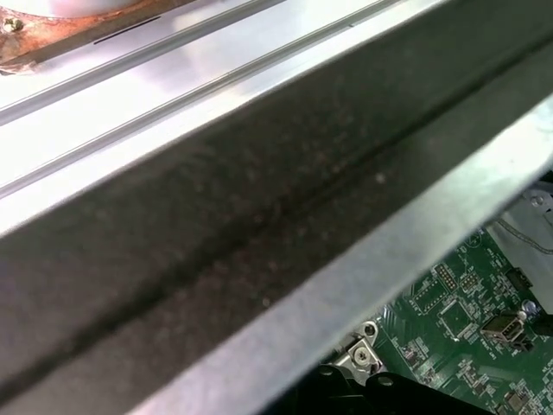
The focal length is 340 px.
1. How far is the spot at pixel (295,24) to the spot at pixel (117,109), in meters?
0.132 m
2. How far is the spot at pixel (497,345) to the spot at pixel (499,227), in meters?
0.075 m
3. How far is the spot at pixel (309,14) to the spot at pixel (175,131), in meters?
0.129 m
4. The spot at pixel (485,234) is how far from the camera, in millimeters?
201 mm
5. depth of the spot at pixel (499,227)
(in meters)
0.219 m
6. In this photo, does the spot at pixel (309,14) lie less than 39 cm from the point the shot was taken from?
Yes
